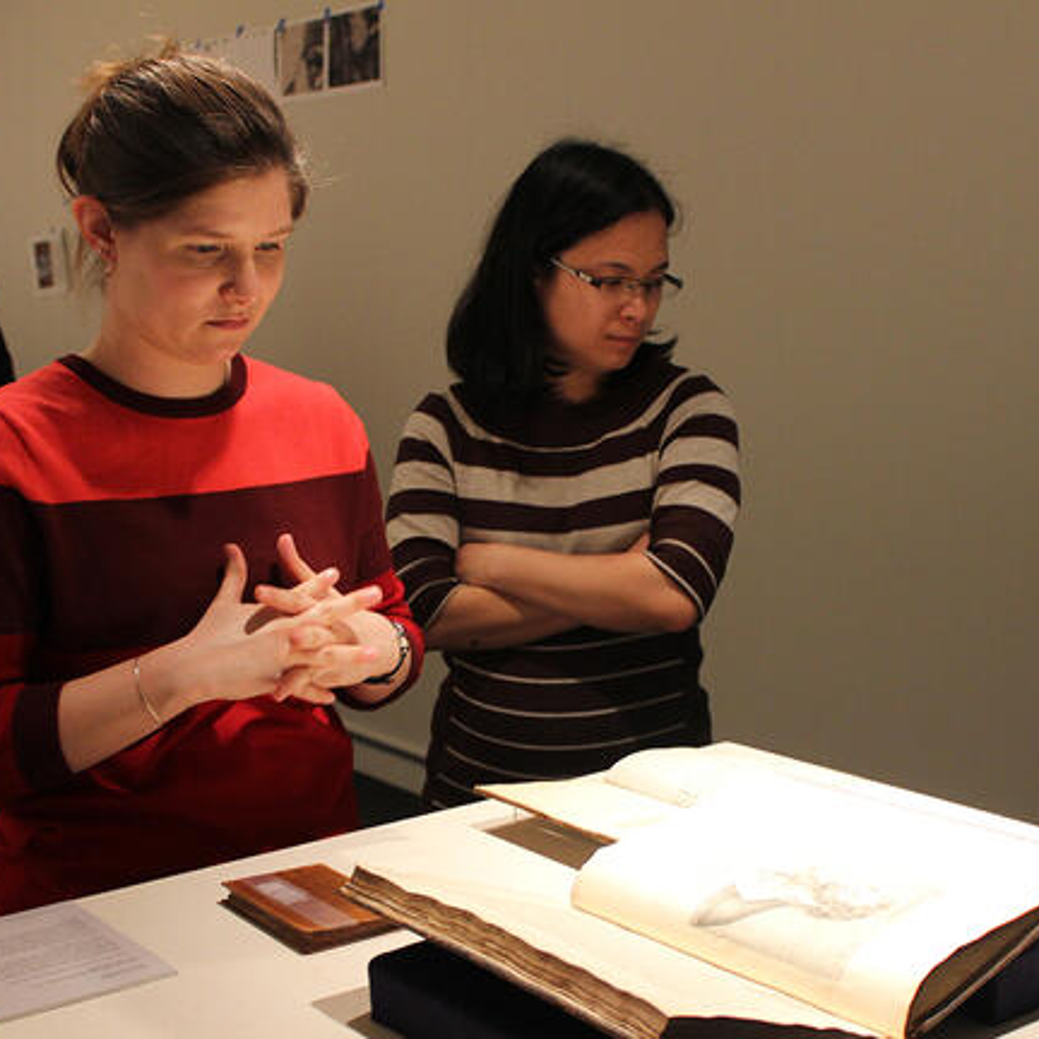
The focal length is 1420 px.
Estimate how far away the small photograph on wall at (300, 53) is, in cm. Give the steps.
Edges: (300, 22), (300, 95)
True span ~ 21.8 cm
Span in pixels = 95 - 22 = 73 px
Distance from the camera = focal length * true span / span in pixels = 1420 * 21.8 / 73 = 424.1 cm
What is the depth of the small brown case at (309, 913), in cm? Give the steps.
Edges: (223, 883), (395, 927)
True span ~ 12.8 cm
Span in pixels = sqrt((395 - 223)**2 + (927 - 883)**2) = 178 px
Distance from the camera = focal length * true span / span in pixels = 1420 * 12.8 / 178 = 102.1 cm
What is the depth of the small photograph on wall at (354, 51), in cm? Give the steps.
Edges: (355, 8), (354, 86)
True span ~ 22.1 cm
Span in pixels = sqrt((355 - 354)**2 + (86 - 8)**2) = 78 px
Distance from the camera = focal length * true span / span in pixels = 1420 * 22.1 / 78 = 402.3 cm
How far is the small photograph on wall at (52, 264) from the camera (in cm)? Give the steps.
Edges: (53, 231), (57, 291)
True span ~ 24.1 cm
Span in pixels = sqrt((57 - 53)**2 + (291 - 231)**2) = 60 px
Distance from the camera = focal length * true span / span in pixels = 1420 * 24.1 / 60 = 570.4 cm
